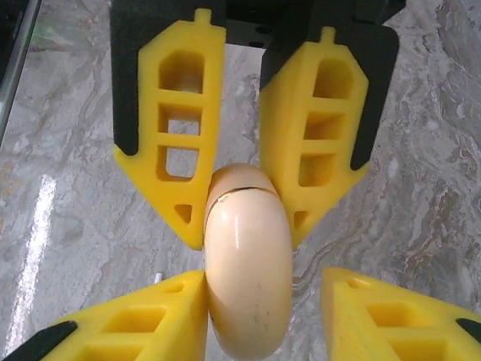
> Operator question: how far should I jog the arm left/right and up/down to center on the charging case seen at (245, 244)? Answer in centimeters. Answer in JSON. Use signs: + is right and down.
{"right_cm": -0.5, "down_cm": -2.2}
